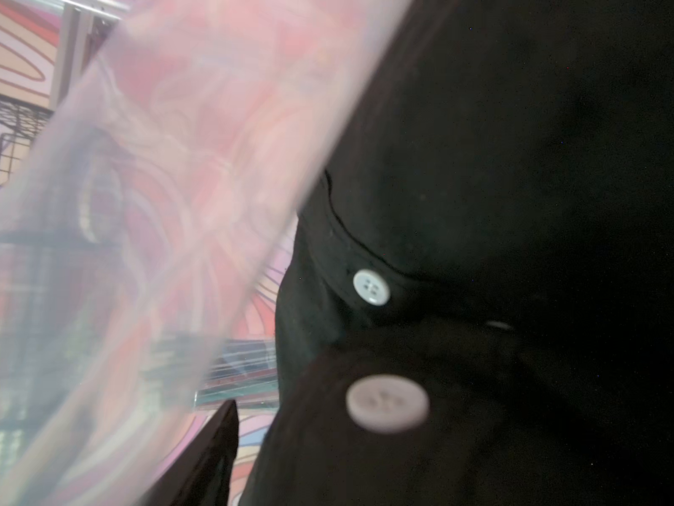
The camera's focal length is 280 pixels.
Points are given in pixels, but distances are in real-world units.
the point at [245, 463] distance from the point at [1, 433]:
319mm
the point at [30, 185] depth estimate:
355mm
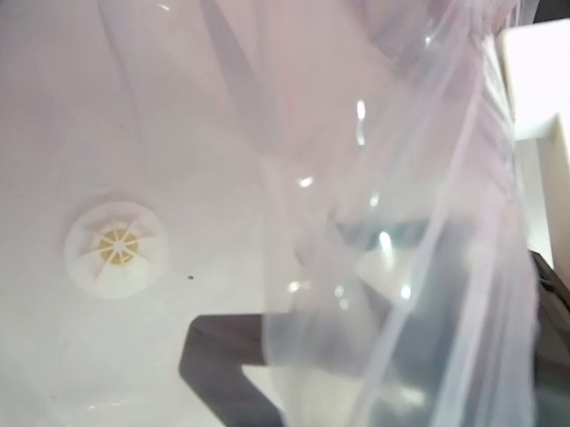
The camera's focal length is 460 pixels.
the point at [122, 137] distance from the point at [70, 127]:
29mm
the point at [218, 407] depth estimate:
125mm
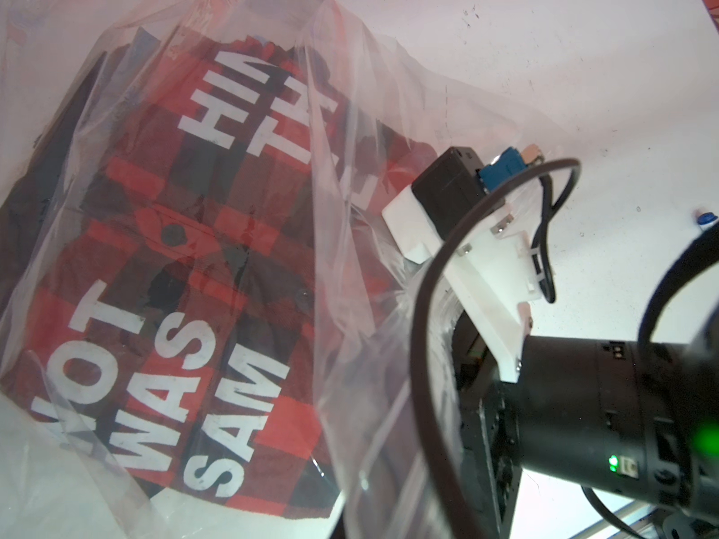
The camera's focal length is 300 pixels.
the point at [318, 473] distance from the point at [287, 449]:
31mm
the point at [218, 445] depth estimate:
215mm
